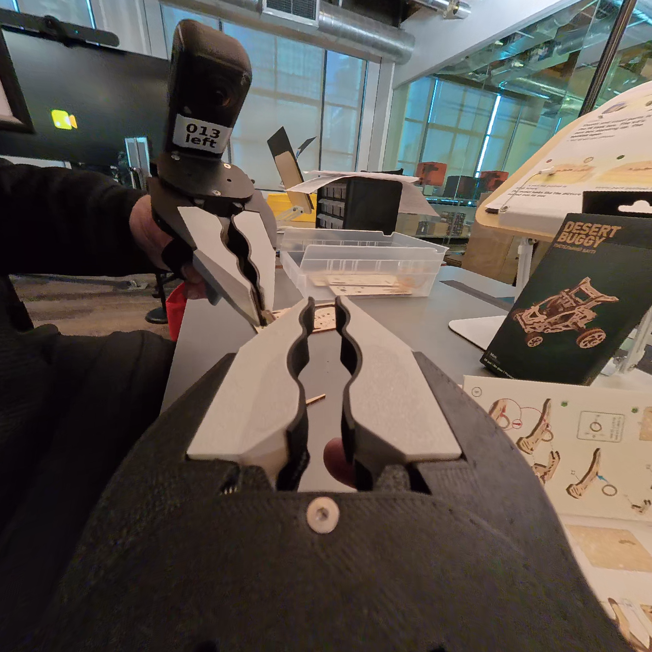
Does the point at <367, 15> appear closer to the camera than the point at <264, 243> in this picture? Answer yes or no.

no

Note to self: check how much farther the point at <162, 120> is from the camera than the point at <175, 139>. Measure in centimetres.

263cm

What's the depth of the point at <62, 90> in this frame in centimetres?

251cm

